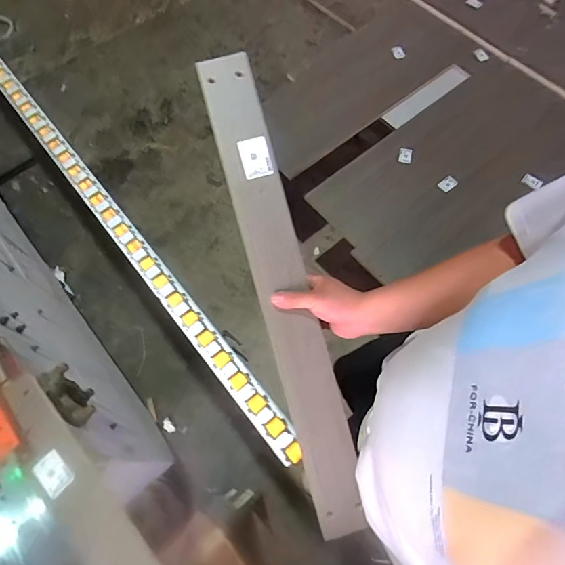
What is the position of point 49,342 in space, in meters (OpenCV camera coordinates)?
(-0.570, 0.146, 0.997)

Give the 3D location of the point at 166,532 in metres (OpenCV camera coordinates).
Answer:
(-0.377, 0.813, 1.327)

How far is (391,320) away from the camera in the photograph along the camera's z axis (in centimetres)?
55.1

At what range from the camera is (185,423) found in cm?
151.4

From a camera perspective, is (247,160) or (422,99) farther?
(422,99)

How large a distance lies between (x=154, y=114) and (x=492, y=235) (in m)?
1.689

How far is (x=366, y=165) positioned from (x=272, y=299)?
97.7 cm

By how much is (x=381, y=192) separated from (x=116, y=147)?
1.362m

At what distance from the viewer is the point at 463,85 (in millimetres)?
1658

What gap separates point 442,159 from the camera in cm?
142.8

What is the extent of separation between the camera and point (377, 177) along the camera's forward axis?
144.1cm

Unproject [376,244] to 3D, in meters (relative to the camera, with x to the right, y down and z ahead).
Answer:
(0.361, -0.147, 1.570)

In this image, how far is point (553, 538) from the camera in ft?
0.722

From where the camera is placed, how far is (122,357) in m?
1.551

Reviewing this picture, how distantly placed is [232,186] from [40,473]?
532 millimetres

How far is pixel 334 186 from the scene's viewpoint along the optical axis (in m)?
1.434

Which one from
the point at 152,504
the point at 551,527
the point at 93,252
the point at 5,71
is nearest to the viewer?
the point at 551,527

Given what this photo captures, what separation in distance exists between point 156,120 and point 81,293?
967 millimetres

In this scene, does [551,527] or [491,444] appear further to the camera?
[491,444]

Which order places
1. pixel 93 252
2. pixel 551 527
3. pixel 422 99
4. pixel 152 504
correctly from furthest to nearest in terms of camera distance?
pixel 93 252, pixel 422 99, pixel 152 504, pixel 551 527

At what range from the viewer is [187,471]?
1407 mm

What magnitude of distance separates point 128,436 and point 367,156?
1.130 meters

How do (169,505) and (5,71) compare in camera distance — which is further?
(169,505)
